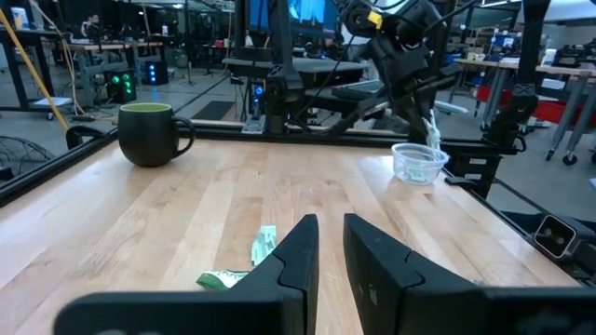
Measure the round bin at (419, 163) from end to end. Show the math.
Actual size ≈ 9.3 cm
Edge pixels: (393, 161), (443, 167)
Size in the image = sqrt((443 - 393)^2 + (167 - 161)^2) = 50 px
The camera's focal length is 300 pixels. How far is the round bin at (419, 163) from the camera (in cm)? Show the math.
Depth = focal length * actual size / size in the image = 300 * 9.3 / 50 = 55.8 cm
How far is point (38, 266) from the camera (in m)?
0.312
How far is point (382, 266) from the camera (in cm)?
6.8
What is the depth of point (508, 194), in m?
2.315
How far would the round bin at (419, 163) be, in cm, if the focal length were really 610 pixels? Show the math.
Depth = focal length * actual size / size in the image = 610 * 9.3 / 50 = 113.5 cm
